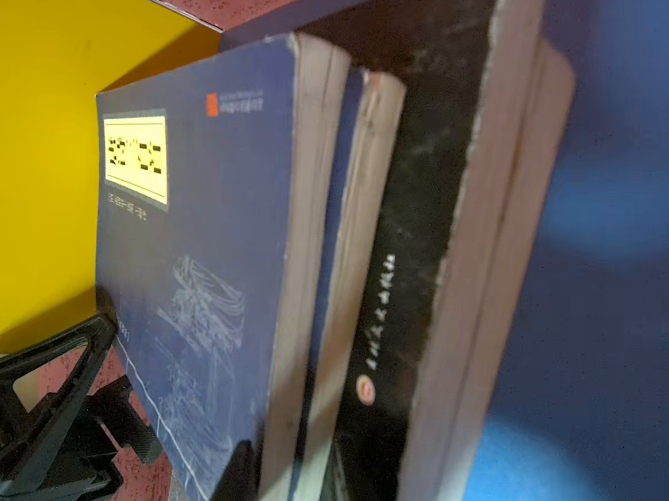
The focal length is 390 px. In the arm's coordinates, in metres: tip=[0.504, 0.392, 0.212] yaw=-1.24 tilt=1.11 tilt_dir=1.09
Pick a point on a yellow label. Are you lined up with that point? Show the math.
Yellow label: at (135, 141)
Going straight down, the gripper lands at: (283, 466)
Error right in the picture ≈ -0.075 m
Error up in the picture ≈ 0.106 m
Picture right, in the arm's axes = (cos(yaw), sin(yaw)) = (cos(-1.24), sin(-1.24)) = (0.325, -0.946)
Picture up, in the arm's axes = (-sin(yaw), cos(yaw)) = (0.946, 0.325)
Move = error right * picture right + error up * picture up = -0.075 * (0.325, -0.946) + 0.106 * (0.946, 0.325) = (0.076, 0.105) m
Target = tip + move = (0.504, 0.392) + (0.076, 0.105) = (0.580, 0.497) m
Distance to move = sqrt(0.076^2 + 0.105^2) = 0.130 m
Lined up (within 0.02 m)? 0.130 >= 0.02, so no
